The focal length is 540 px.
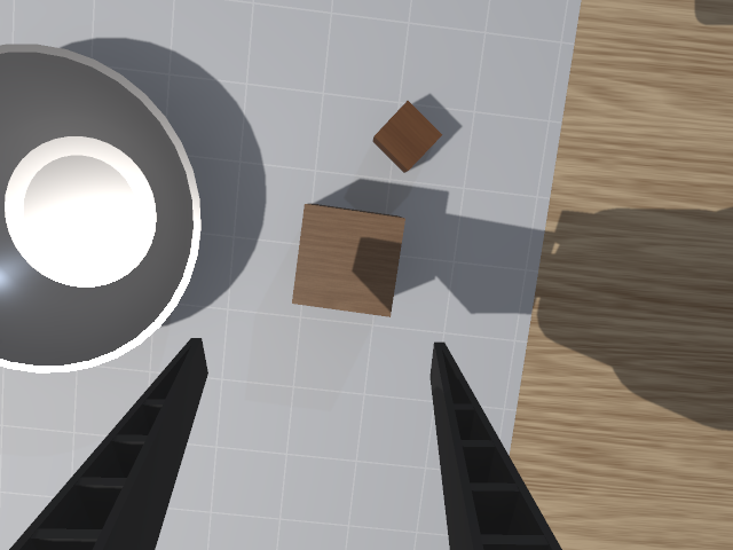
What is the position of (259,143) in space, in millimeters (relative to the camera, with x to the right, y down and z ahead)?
(-50, -61, 252)

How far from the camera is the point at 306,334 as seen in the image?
0.26 metres

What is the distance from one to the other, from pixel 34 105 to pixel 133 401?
142 millimetres

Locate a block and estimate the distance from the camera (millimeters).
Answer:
(406, 136), 232 millimeters

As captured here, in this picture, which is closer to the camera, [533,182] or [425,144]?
[425,144]

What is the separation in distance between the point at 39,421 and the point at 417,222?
0.687 feet

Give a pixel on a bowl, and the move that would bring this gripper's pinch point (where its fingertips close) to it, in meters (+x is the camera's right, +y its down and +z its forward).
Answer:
(86, 212), offset (-0.116, -0.051, 0.105)

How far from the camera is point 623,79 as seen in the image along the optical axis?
0.825 feet

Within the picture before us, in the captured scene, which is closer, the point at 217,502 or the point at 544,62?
the point at 544,62

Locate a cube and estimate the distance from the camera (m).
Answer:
(348, 259), 0.219 m

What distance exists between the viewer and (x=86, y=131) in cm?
24.4

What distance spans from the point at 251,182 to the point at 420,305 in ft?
0.33

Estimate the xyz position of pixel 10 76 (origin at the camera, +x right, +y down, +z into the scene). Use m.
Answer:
(-0.144, -0.080, 0.220)

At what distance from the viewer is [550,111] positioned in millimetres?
252

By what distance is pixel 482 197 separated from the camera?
25.7cm

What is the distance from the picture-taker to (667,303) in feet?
0.87

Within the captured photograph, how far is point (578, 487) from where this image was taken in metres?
0.28

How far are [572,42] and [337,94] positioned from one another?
0.11 metres

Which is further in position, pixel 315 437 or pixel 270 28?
pixel 315 437

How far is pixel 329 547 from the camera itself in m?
0.28
